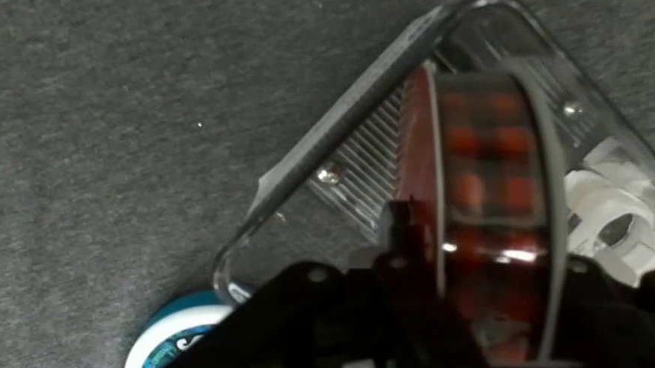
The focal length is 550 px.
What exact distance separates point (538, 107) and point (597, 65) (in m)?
0.084

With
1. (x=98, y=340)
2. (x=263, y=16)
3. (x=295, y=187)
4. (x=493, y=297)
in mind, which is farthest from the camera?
(x=98, y=340)

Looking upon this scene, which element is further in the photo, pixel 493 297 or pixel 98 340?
pixel 98 340

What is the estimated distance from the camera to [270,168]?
0.700 ft

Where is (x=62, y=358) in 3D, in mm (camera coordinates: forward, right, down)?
(244, -113, 75)

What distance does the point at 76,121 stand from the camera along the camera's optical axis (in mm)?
206

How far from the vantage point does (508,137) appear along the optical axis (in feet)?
0.421

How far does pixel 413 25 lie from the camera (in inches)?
7.56

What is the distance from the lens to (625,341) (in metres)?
0.091

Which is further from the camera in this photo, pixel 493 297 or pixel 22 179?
pixel 22 179

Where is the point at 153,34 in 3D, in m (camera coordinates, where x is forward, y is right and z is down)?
(0.195, -0.060, -0.052)

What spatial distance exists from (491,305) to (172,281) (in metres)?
0.147

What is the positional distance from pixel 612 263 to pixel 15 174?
22.5cm

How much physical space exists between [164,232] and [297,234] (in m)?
0.052

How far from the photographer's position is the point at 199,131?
208 mm

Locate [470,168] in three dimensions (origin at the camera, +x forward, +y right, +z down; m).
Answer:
(0.124, 0.033, -0.003)

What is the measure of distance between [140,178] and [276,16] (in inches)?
3.16

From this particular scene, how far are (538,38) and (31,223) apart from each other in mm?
202

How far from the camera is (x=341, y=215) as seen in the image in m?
0.220

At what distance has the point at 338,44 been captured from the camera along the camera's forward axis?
19.6cm

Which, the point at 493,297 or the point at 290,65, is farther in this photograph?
the point at 290,65

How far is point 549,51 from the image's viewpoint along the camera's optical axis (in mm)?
193

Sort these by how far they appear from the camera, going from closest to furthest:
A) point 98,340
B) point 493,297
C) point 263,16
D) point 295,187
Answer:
point 493,297 < point 263,16 < point 295,187 < point 98,340
